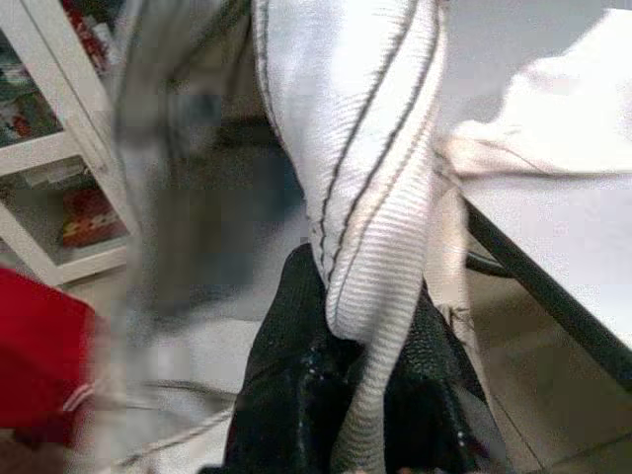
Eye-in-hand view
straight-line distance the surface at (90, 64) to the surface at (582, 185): 94.6 cm.
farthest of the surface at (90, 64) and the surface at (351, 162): The surface at (90, 64).
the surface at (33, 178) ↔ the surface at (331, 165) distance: 113.7 cm.
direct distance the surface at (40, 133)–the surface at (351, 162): 107.5 cm.
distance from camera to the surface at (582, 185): 18.2 cm.
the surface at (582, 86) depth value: 20.3 cm.
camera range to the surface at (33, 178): 94.8 cm.
